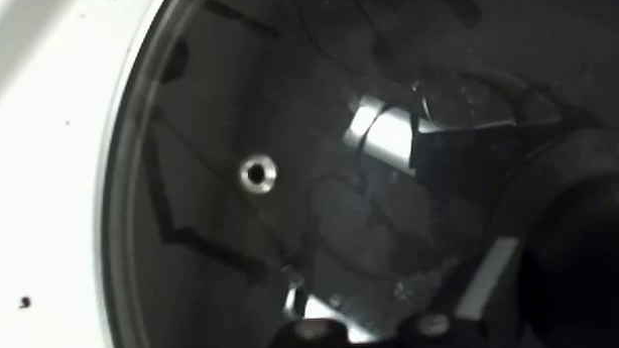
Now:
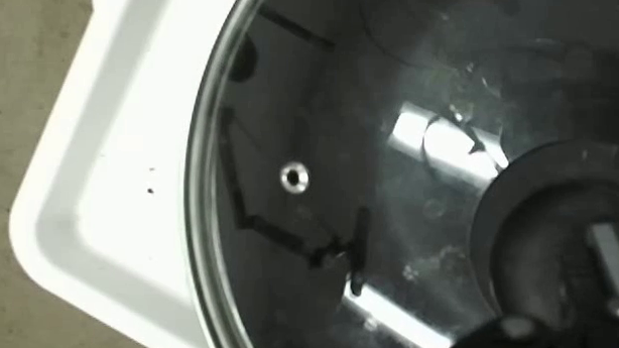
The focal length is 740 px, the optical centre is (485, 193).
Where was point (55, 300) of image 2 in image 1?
out of view
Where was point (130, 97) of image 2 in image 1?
out of view
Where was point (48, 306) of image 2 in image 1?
out of view
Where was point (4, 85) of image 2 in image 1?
out of view
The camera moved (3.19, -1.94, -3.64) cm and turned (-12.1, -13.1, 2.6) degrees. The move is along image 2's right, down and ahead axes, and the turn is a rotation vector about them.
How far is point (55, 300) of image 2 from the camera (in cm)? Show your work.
Match in image 1: out of view, so can't triangulate
Estimated depth ≈ 127.5 cm
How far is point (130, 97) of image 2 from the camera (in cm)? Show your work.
Match in image 1: out of view, so can't triangulate
Estimated depth ≈ 35.4 cm
